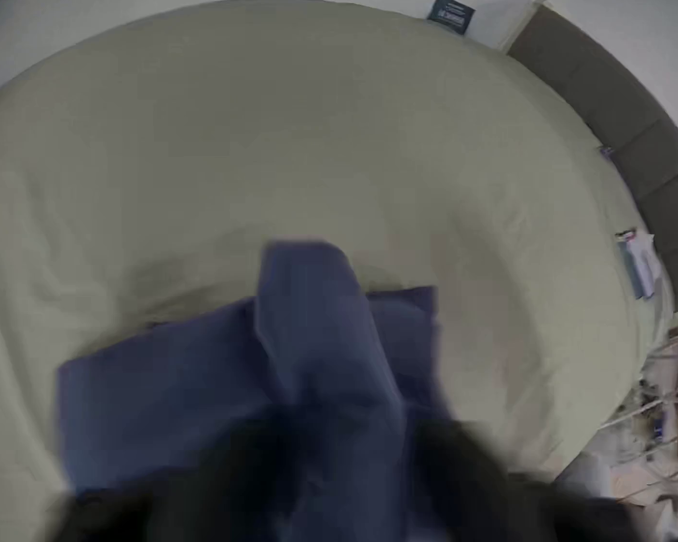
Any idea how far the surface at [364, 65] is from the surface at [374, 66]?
18 mm

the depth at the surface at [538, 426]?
175 mm

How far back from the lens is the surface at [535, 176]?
312 mm

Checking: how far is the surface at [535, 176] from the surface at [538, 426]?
326 mm

